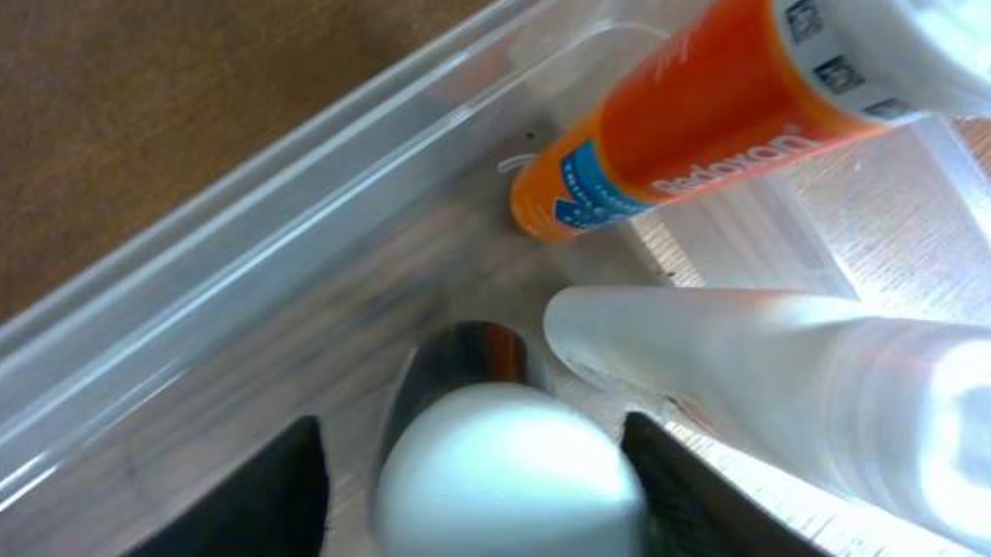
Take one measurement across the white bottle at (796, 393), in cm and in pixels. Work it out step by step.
Physical span ~ 2.9 cm
Edges: (782, 467), (815, 296)
Span in pixels = sqrt((815 - 782)**2 + (467 - 296)**2) = 174 px
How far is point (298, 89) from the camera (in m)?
0.18
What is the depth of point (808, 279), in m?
0.21
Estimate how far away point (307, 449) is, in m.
0.09
